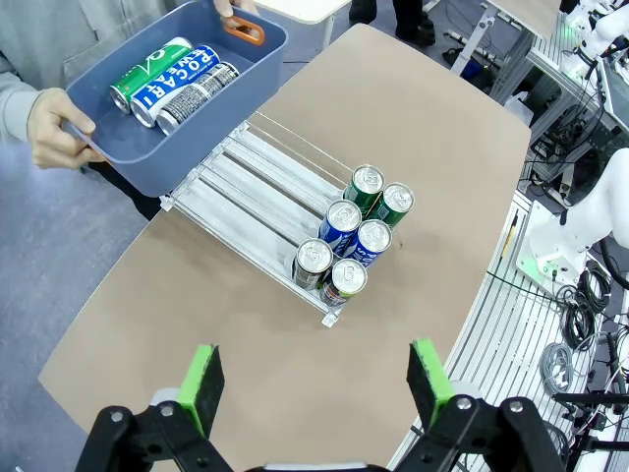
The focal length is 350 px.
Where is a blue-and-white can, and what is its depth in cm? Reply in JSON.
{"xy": [341, 220], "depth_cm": 50.7}
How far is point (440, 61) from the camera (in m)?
2.229
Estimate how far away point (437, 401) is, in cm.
9.9
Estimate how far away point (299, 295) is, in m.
0.603
